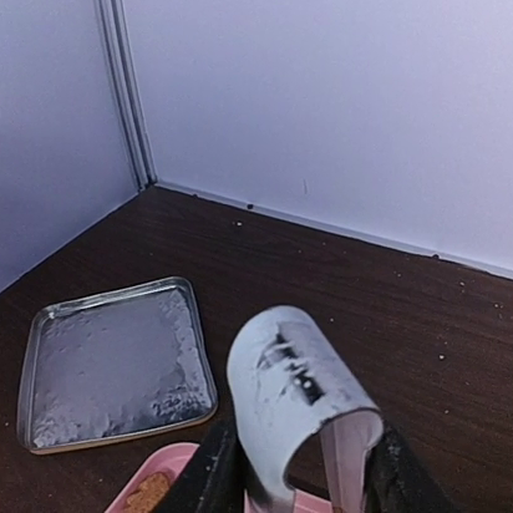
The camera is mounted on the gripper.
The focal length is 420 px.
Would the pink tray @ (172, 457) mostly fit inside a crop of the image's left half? yes
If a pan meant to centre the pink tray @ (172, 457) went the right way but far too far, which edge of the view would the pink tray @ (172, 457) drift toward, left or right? right
